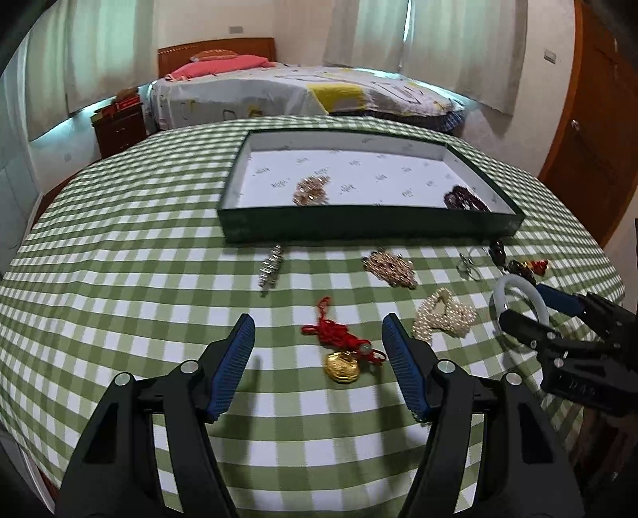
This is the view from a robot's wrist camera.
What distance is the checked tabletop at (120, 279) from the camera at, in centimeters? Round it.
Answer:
approx. 16 centimeters
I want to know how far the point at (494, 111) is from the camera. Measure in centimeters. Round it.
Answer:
approx. 114 centimeters
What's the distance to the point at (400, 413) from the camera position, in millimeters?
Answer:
approx. 112 millimeters
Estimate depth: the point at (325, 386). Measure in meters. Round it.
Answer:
approx. 0.12 meters
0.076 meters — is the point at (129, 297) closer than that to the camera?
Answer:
nope
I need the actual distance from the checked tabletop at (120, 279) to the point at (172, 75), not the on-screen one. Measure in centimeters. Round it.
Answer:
approx. 221 centimeters
